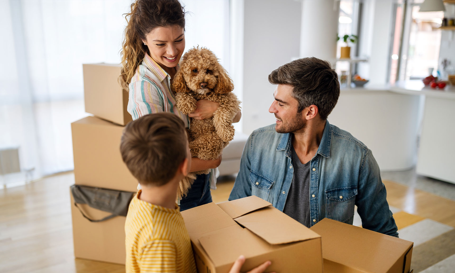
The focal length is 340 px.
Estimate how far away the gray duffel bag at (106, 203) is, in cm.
211.3
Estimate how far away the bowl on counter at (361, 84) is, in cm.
390.8
